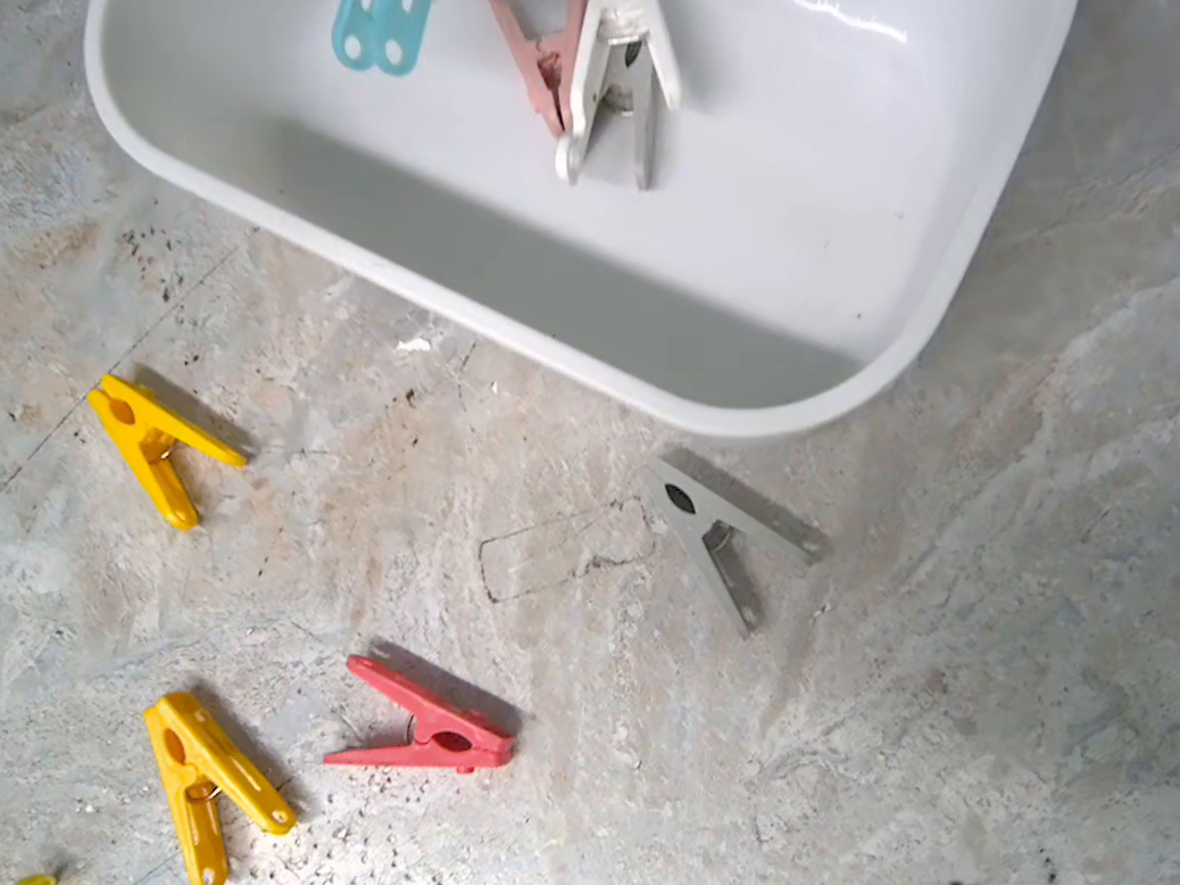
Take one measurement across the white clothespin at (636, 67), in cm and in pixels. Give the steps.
Physical span ≈ 3.3 cm
Opposite edges: (576, 52), (680, 78)
Span in the image = √((680 - 576)² + (78 - 52)²) = 107 px
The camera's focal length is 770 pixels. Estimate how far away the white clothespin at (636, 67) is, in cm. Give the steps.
Distance = focal length · physical span / span in the image = 770 · 3.3 / 107 = 23.7 cm
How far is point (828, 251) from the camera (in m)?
0.24
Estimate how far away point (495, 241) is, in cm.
25.4
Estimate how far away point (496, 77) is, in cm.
26.4
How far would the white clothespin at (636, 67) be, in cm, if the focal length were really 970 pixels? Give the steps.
Distance = focal length · physical span / span in the image = 970 · 3.3 / 107 = 29.9 cm
